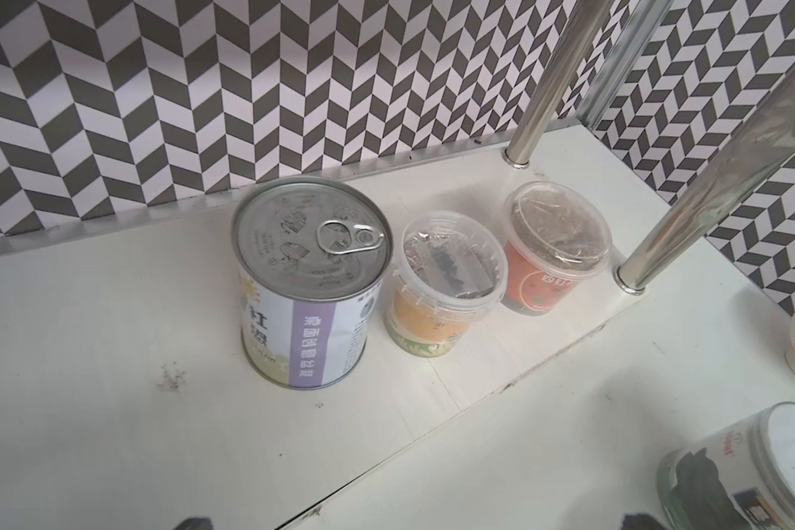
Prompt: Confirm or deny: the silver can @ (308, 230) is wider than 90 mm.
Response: nope

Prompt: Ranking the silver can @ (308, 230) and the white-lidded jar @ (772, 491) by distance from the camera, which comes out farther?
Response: the white-lidded jar

